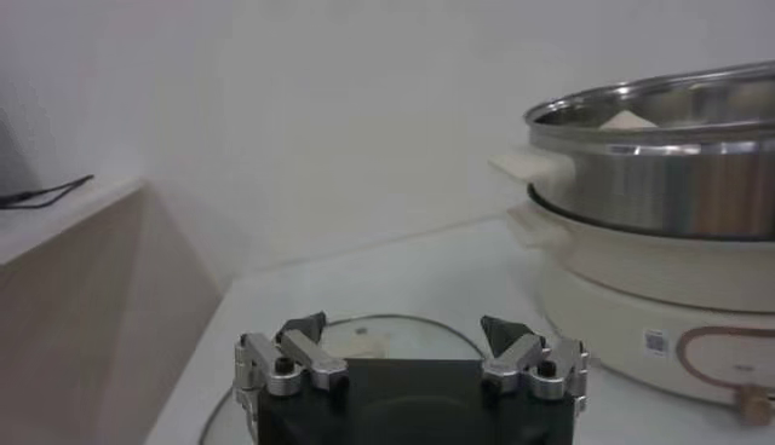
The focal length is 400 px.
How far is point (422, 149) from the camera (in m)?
0.65
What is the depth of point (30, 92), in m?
0.58
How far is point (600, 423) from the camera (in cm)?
32.2
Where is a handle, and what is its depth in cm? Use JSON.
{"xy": [539, 233], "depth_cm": 35.3}
